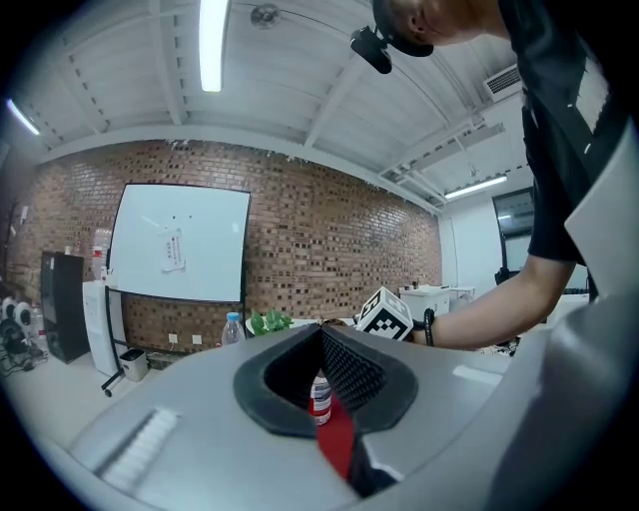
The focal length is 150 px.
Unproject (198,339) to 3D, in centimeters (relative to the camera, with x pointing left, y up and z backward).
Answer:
(116.1, -83.2, -109.3)

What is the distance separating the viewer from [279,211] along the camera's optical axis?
1.558 meters

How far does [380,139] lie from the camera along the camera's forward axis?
177.3cm

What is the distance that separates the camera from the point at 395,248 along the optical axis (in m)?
2.298

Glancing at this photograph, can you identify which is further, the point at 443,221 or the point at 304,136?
the point at 443,221

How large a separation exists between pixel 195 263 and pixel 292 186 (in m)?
1.274

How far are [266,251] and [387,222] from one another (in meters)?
1.890

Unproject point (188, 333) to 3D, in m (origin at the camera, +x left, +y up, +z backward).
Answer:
(1.248, -0.769, -1.061)

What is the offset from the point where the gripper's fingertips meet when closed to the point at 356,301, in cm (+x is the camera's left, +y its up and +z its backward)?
(-47.7, -57.8, -175.9)

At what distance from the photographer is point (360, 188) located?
83.09 inches

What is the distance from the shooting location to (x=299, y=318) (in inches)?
59.96

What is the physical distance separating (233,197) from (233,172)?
54.3 centimetres

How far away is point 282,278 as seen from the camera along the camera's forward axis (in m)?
1.499

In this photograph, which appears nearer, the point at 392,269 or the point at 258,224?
the point at 258,224

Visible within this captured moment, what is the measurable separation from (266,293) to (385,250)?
177.9 centimetres

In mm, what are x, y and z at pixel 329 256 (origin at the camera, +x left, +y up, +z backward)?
(-124, -44, -1763)

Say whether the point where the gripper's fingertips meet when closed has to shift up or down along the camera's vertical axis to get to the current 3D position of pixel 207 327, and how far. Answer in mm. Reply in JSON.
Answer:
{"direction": "down", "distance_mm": 657}

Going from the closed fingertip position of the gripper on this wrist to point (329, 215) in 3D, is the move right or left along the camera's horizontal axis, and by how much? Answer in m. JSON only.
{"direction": "right", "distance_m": 0.122}

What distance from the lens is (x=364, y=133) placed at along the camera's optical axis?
1703 mm

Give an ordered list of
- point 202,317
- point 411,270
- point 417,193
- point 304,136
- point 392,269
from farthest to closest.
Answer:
point 417,193 > point 411,270 > point 392,269 > point 304,136 > point 202,317

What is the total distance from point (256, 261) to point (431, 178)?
349.7 cm

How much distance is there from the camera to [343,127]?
163.8 cm

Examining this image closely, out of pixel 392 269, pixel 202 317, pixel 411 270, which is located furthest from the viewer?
pixel 411 270

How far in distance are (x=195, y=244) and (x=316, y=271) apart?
1.183m

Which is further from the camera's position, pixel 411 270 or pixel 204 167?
pixel 411 270

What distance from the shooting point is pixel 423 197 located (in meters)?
3.095

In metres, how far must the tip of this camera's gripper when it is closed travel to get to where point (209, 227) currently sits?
1.264
